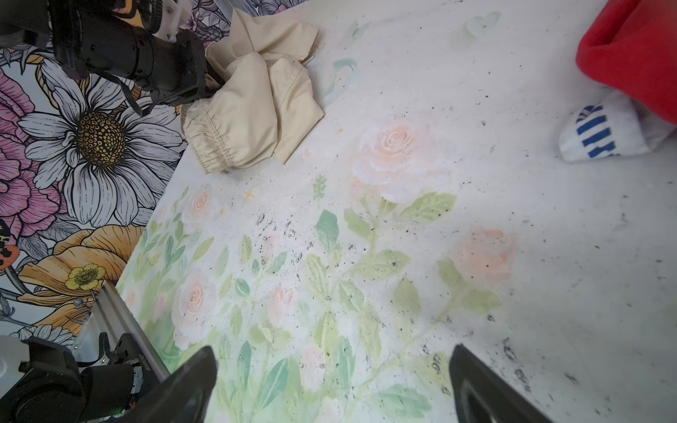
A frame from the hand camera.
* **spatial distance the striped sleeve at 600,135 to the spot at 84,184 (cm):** 78.1
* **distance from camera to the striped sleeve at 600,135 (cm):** 16.7
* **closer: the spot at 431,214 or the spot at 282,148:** spot at 431,214
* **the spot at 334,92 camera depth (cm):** 37.0
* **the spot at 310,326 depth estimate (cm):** 25.6
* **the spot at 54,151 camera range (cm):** 45.4
